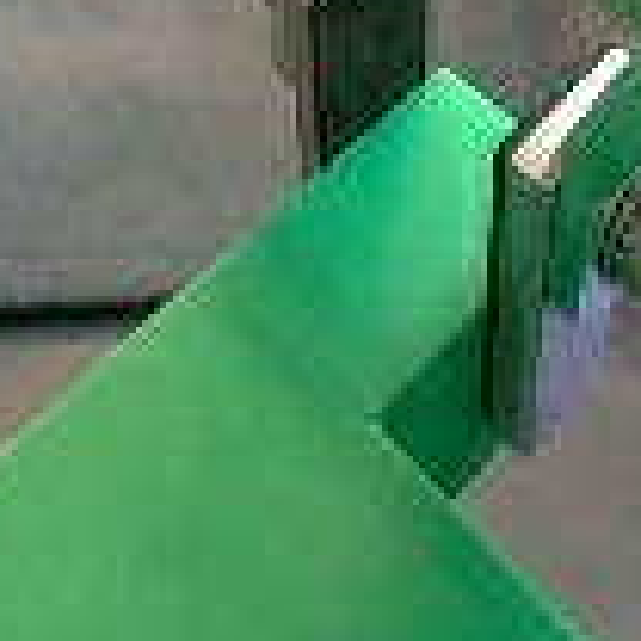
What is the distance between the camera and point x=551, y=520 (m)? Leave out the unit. 0.347
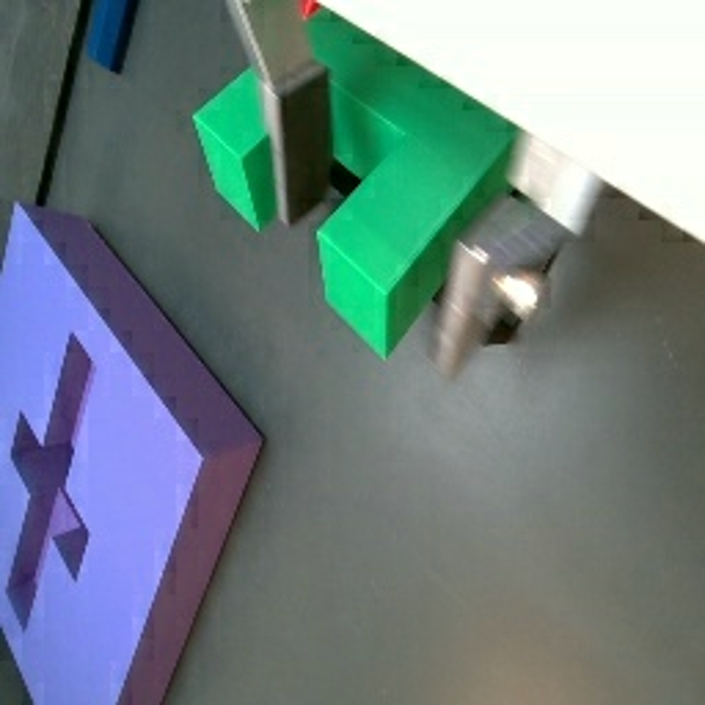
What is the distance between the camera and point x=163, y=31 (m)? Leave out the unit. 0.314
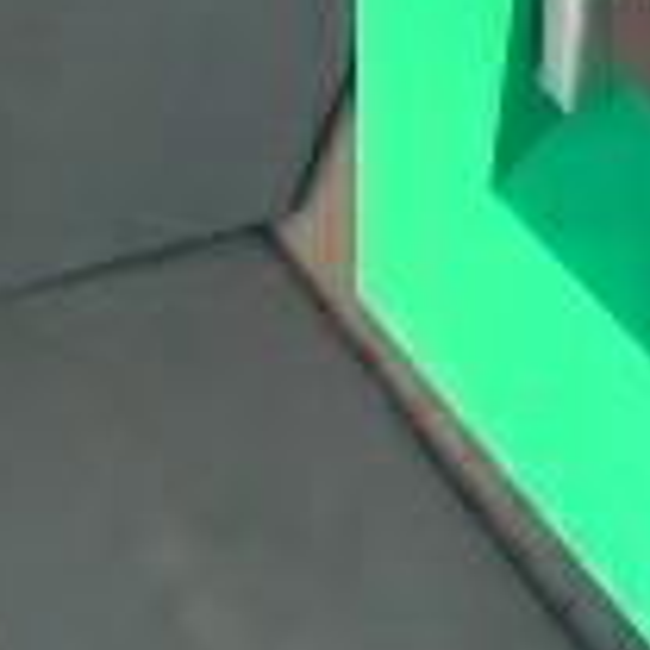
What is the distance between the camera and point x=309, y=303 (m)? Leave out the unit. 0.520
